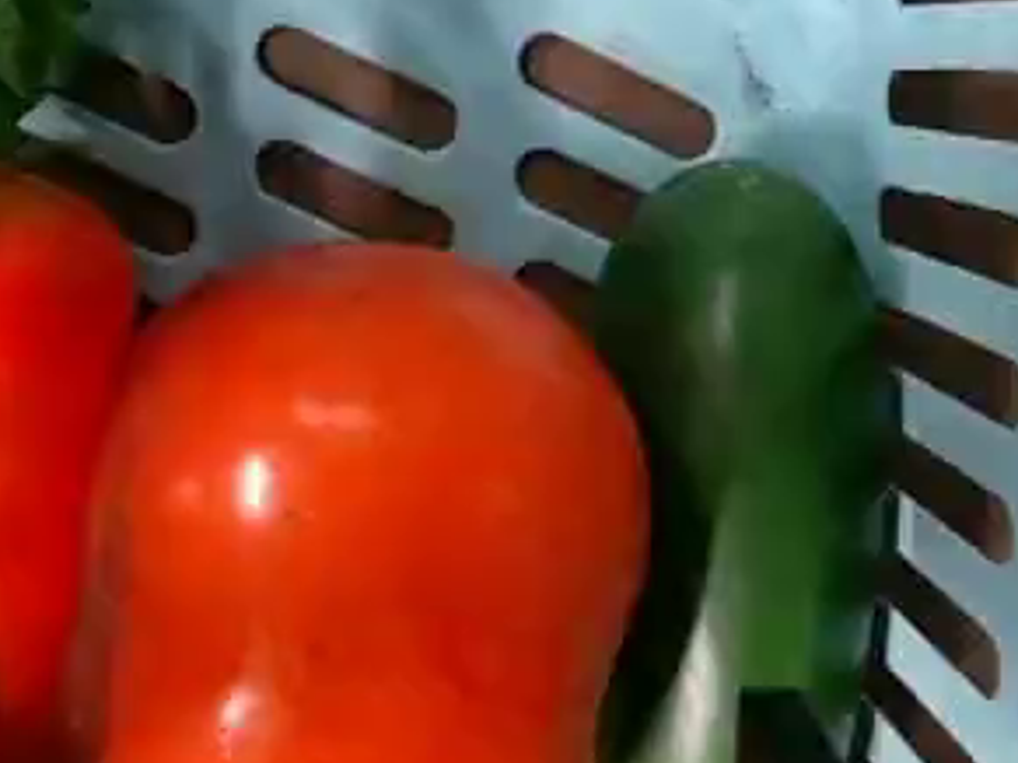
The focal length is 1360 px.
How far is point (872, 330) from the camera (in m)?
0.187
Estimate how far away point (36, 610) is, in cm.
18.6
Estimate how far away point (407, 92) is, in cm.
21.4
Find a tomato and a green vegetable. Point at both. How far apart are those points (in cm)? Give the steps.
Tomato: at (369, 495), depth ~ 14.8 cm
Green vegetable: at (732, 292), depth ~ 18.4 cm
Offset in the image plane ~ 5.2 cm
Depth offset = 18.4 - 14.8 = 3.6 cm
Distance = sqrt(offset in the image plane**2 + depth offset**2) = sqrt(5.2**2 + 3.6**2) = 6.3 cm
